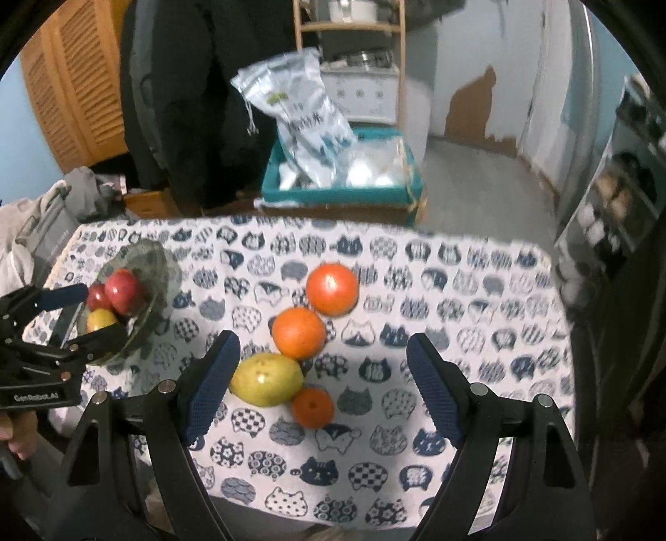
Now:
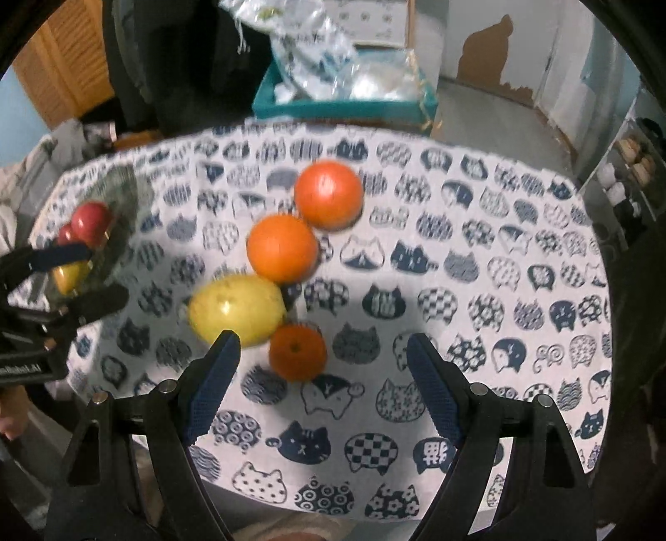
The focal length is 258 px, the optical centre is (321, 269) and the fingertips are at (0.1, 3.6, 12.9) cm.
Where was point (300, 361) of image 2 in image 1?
[314, 415]
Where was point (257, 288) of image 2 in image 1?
[283, 365]
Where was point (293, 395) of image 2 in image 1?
[309, 438]
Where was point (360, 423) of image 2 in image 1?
[359, 456]
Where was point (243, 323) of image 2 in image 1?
[273, 390]
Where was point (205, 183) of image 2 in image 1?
[228, 269]
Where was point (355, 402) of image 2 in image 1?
[354, 441]
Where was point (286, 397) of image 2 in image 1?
[304, 439]
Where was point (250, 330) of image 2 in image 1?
[278, 394]
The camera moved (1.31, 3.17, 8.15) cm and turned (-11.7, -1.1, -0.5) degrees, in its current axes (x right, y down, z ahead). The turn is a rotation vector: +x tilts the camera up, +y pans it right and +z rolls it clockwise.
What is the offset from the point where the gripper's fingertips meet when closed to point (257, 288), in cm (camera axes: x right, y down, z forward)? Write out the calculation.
In image 1: (283, 365)
Lens distortion: small
Without the rotation = (283, 365) rotated by (11.7, 1.1, 0.5) degrees = (289, 308)
Disparity in x = 289 − 257 = 32 px
Pixels from centre = 289 − 321 = -32 px
Depth = (focal length × move right − pixels from centre × move ahead) / disparity = (258 × 1.31 − (-32) × 8.15) / 32 = (337.98 − (-260.8)) / 32 = 598.78 / 32 = 18.7 cm
Right of the camera ≈ -4.8 cm
Down from the camera ≈ 1.4 cm
From the fingertips = (right, down, depth) − fingertips = (-4.8, 1.4, 18.7) − (0.1, 3.6, 12.9) = (-4.9, -2.2, 5.8) cm
Between the fingers? no
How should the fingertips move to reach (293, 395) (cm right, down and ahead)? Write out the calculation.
In image 1: (309, 438)
Lens distortion: too large to triangulate
Estimated depth ≈ 18.8 cm
Right of the camera ≈ -2.3 cm
Down from the camera ≈ 10.2 cm
From the fingertips = (right, down, depth) − fingertips = (-2.3, 10.2, 18.8) − (0.1, 3.6, 12.9) = (-2.4, 6.6, 5.9) cm
Between the fingers? no
